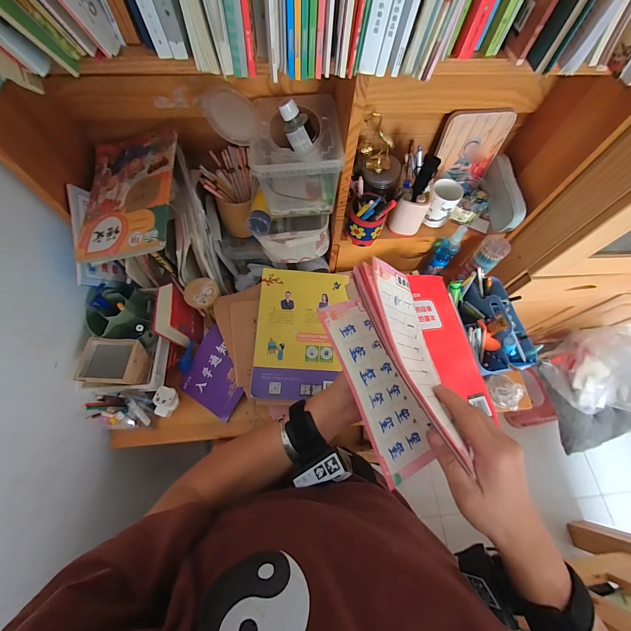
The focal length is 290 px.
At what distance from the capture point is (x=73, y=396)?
563 mm

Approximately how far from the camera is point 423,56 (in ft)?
1.065

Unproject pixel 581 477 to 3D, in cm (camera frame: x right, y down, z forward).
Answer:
(120.7, 73.3, 130.9)

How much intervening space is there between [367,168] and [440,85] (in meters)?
0.189

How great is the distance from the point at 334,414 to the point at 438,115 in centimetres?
64.6

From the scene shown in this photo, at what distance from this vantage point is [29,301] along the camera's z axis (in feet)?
1.777

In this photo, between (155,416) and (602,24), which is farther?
(155,416)

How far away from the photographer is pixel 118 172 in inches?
21.95

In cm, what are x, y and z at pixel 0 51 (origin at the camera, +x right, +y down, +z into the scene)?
(-32.4, -27.1, 29.7)

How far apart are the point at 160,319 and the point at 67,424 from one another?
0.256m

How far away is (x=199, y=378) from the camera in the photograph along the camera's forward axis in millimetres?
667

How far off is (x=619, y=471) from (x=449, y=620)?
191.4 centimetres

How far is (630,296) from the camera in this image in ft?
2.866

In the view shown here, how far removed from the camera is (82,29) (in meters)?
0.298

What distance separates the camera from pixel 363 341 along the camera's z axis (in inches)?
13.85

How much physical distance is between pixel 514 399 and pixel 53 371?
3.067 ft

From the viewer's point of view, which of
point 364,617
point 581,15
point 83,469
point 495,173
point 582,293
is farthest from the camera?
point 582,293

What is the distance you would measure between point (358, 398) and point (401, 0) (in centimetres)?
40.3

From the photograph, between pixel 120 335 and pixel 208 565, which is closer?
pixel 208 565

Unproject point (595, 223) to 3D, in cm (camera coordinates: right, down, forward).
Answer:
(52.4, -17.2, 54.2)

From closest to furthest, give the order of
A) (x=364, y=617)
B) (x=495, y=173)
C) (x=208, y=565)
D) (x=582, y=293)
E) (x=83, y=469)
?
(x=364, y=617) < (x=208, y=565) < (x=83, y=469) < (x=495, y=173) < (x=582, y=293)

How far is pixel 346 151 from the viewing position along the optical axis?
470mm

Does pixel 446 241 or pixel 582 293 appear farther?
pixel 582 293
